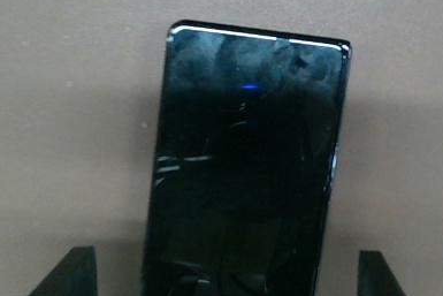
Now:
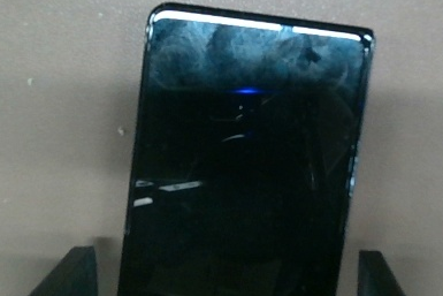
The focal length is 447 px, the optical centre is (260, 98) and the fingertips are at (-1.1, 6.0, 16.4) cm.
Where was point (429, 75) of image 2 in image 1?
[397, 77]
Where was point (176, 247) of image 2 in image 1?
[189, 221]
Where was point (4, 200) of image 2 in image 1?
[46, 183]
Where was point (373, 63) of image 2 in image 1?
[350, 68]
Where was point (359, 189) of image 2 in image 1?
[340, 172]
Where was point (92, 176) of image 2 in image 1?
[119, 163]
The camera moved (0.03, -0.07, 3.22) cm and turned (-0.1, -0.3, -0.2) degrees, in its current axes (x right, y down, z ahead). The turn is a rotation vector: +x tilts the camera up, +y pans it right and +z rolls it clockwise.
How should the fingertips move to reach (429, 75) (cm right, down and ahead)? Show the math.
Match in image 1: (397, 77)
Lens distortion: small
Without the rotation = (397, 77) rotated by (0.1, 0.3, 0.2) degrees = (400, 77)
Shift in x = 400 - 429 = -29 px
Pixels from centre = 400 - 260 = 140 px
Depth = (focal length * move right - pixels from centre * move ahead) / shift = (447 * 0.03 - 140 * 3.22) / (-29) = (13.41 - 450.8) / (-29) = -437.39 / (-29) = 15.1 cm
Right of the camera = (x - centre x) * depth / focal length = (429 - 260) * 15.1 / 447 = 5.7 cm
Down from the camera = (y - centre y) * depth / focal length = (75 - 98) * 15.1 / 447 = -0.8 cm
From the fingertips = (right, down, depth) - fingertips = (5.7, -0.8, 15.1) - (-1.1, 6.0, 16.4) = (6.8, -6.8, -1.3) cm
Between the fingers? no
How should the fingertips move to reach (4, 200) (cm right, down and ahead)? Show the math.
Match in image 1: (46, 183)
Lens distortion: small
Without the rotation = (46, 183) rotated by (0.1, 0.3, 0.2) degrees = (49, 181)
Shift in x = 49 - 4 = 45 px
Pixels from centre = 49 - 260 = -211 px
Depth = (focal length * move right - pixels from centre * move ahead) / shift = (447 * 0.03 - (-211) * 3.22) / 45 = (13.41 - (-679.42)) / 45 = 692.83 / 45 = 15.4 cm
Right of the camera = (x - centre x) * depth / focal length = (4 - 260) * 15.4 / 447 = -8.8 cm
Down from the camera = (y - centre y) * depth / focal length = (200 - 98) * 15.4 / 447 = 3.5 cm
From the fingertips = (right, down, depth) - fingertips = (-8.8, 3.5, 15.4) - (-1.1, 6.0, 16.4) = (-7.7, -2.5, -1.0) cm
Between the fingers? no
